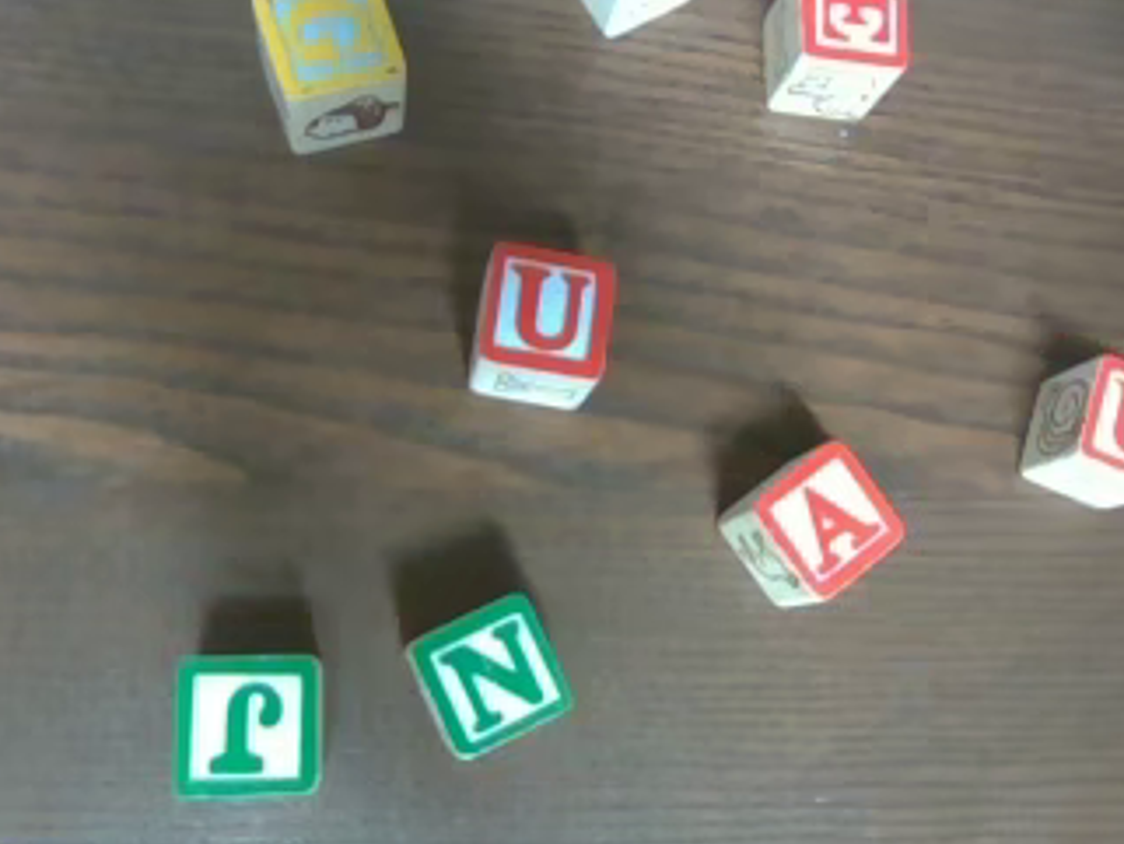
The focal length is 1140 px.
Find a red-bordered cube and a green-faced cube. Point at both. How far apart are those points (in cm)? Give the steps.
Red-bordered cube: at (547, 288), depth ≈ 27.2 cm
Green-faced cube: at (246, 691), depth ≈ 24.6 cm
Gap in the image plane ≈ 11.2 cm
Depth gap = 27.2 - 24.6 = 2.6 cm
Distance = sqrt(gap in the image plane^2 + depth gap^2) = sqrt(11.2^2 + 2.6^2) = 11.5 cm
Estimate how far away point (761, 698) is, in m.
0.301
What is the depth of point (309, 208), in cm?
29.5
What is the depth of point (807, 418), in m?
0.314
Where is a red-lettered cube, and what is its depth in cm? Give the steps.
Position in the image: (814, 527)
Edge pixels: (755, 573), (872, 484)
Size in the image = sqrt((872 - 755)^2 + (573 - 484)^2) = 147 px
Actual size ≈ 3.7 cm
Depth = focal length * actual size / size in the image = 1140 * 3.7 / 147 = 28.7 cm
